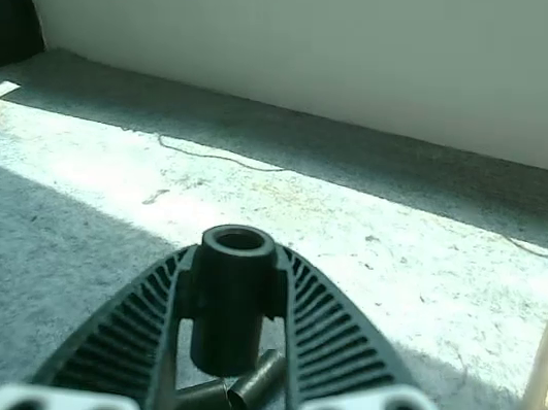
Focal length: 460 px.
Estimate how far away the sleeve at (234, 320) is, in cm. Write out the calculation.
Real size ≈ 3.9 cm
Opposite edges: (229, 376), (243, 226)
Apparent size = sqrt((243 - 229)^2 + (376 - 226)^2) = 151 px
Depth = focal length * real size / apparent size = 460 * 3.9 / 151 = 11.9 cm
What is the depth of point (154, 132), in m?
0.51
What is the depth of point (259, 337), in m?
0.12
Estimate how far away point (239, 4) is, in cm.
52.6
